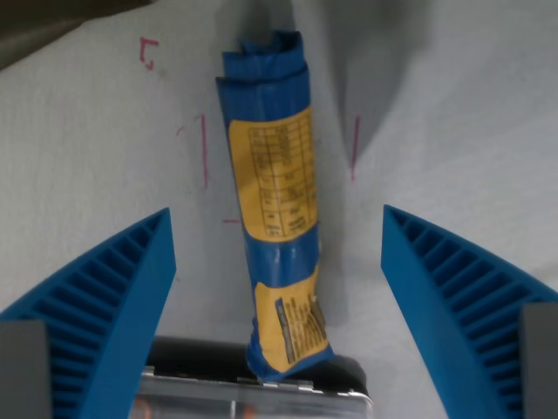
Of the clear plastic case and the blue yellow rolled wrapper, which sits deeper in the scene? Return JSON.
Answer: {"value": "clear plastic case"}
